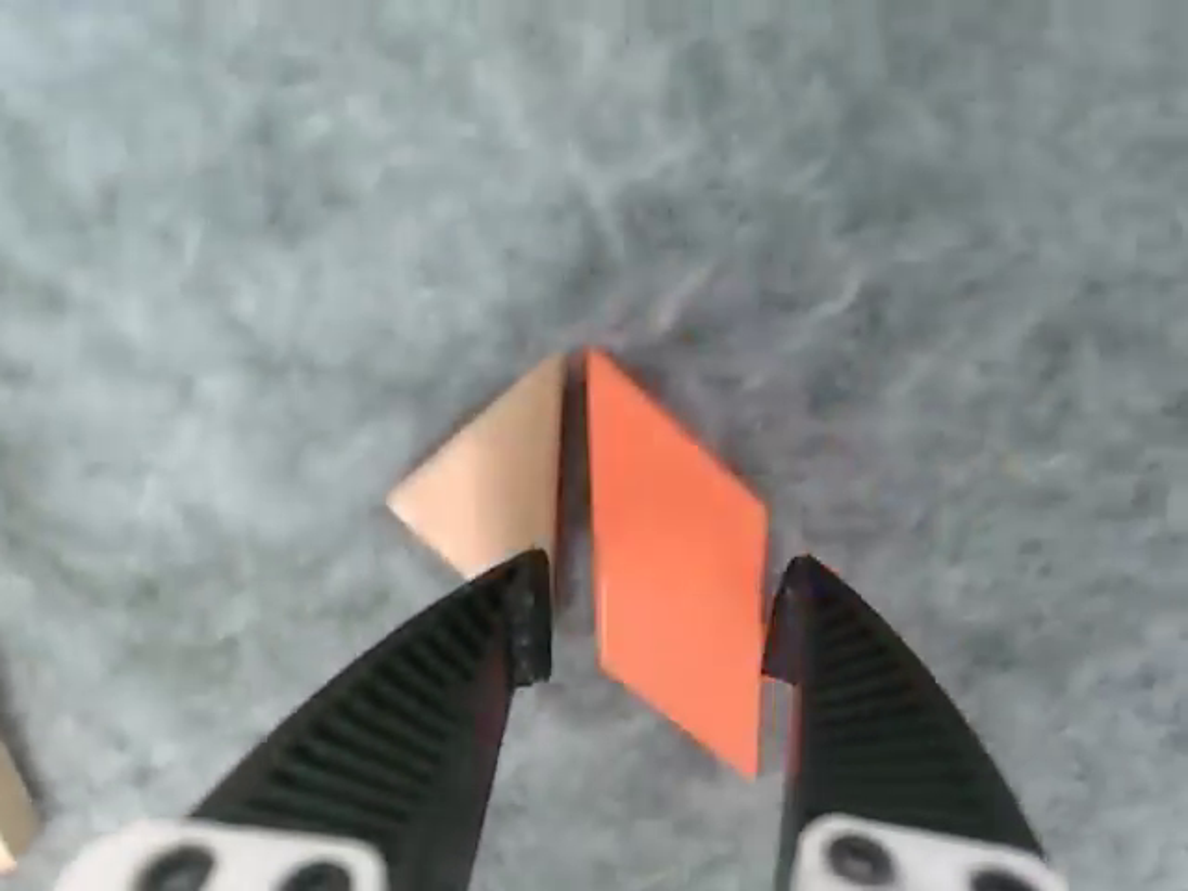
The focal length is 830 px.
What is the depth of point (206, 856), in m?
0.072
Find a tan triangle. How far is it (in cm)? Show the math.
Position in the image: (485, 485)
Edges: (469, 424), (557, 524)
Apparent span = √((557 - 469)² + (524 - 424)²) = 133 px
True span ≈ 2.0 cm
Distance = focal length · true span / apparent span = 830 · 2.0 / 133 = 12.5 cm
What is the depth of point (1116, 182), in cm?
11.4
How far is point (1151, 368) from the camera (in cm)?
12.4
